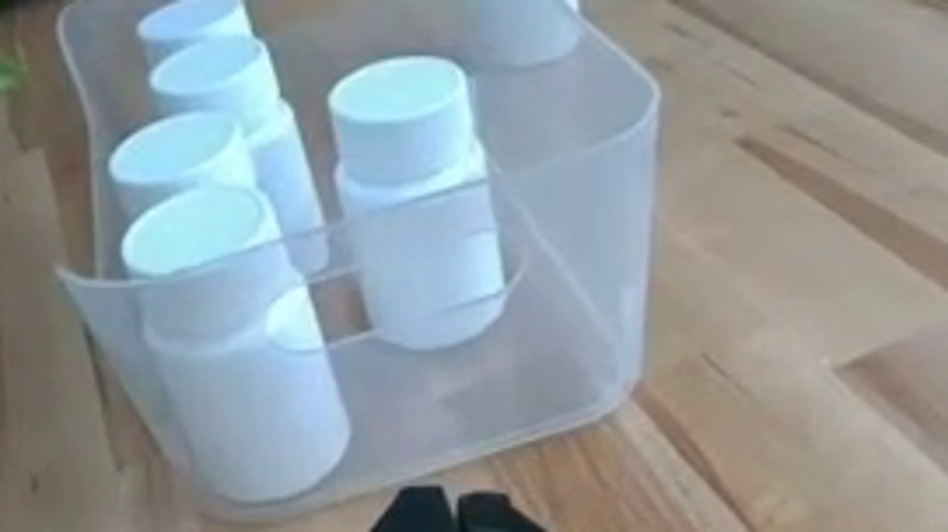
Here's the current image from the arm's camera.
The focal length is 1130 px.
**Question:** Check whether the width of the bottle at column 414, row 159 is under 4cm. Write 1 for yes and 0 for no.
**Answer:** 1

